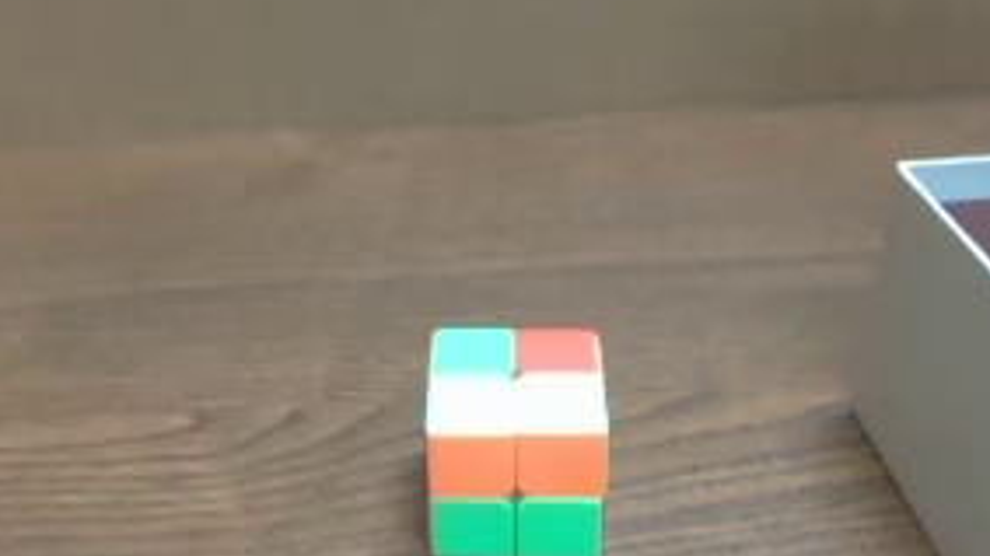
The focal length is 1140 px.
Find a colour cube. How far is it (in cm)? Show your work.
Location: (515, 382)
Edge pixels: (428, 445), (606, 445)
Apparent size = 606 - 428 = 178 px
True size: about 4.8 cm
Depth = focal length * true size / apparent size = 1140 * 4.8 / 178 = 30.7 cm
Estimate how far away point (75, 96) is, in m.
0.600
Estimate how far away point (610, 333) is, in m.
0.429
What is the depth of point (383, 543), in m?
0.340
